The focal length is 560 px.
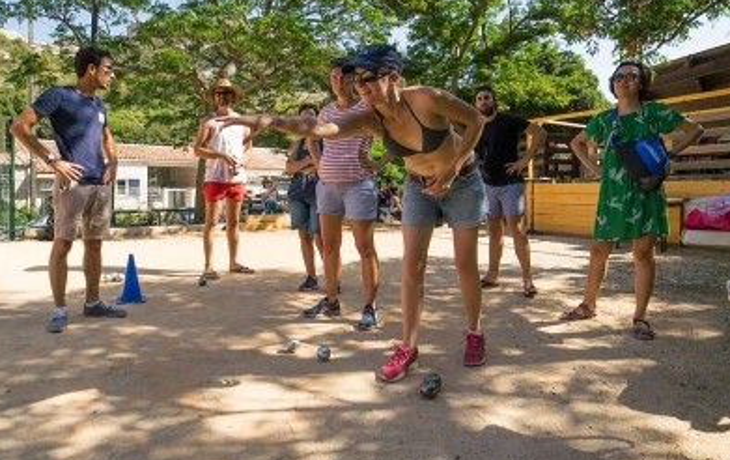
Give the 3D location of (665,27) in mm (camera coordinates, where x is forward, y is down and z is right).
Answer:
(6005, -2124, 3130)

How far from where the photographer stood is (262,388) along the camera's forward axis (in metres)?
3.02

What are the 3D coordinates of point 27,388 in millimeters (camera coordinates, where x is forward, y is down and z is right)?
(2920, 832, -1787)

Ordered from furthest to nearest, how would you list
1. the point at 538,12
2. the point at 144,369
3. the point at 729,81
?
the point at 538,12, the point at 729,81, the point at 144,369

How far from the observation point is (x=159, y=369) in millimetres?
3272

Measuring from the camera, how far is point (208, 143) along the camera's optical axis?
516cm

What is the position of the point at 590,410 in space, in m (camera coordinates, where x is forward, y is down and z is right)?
(2.83, 0.87, 1.09)

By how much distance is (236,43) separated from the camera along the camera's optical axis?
12239mm

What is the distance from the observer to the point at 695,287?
19.8 feet

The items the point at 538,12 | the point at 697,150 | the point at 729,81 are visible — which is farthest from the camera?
the point at 538,12

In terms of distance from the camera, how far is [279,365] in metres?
3.39

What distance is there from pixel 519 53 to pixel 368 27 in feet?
25.8

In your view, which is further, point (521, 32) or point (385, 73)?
point (521, 32)

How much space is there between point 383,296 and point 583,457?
3215 mm

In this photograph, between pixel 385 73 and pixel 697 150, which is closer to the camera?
pixel 385 73

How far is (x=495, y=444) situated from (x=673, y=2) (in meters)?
5.30

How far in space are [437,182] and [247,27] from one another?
10.7 m

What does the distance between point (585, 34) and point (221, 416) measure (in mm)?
5692

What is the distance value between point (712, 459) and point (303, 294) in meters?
3.74

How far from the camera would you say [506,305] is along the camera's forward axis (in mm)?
5048

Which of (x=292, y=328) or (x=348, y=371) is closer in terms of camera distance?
(x=348, y=371)

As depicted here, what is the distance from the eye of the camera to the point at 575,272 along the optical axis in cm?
705

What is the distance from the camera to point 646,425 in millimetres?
2672
